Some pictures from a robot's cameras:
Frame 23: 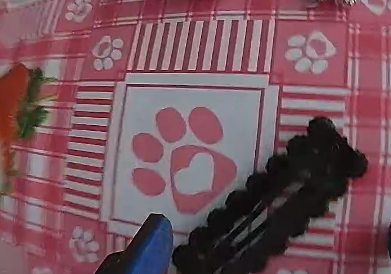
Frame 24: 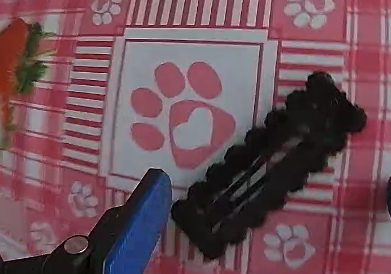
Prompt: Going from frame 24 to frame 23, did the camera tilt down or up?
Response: Up

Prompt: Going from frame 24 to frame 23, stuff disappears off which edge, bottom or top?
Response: Bottom

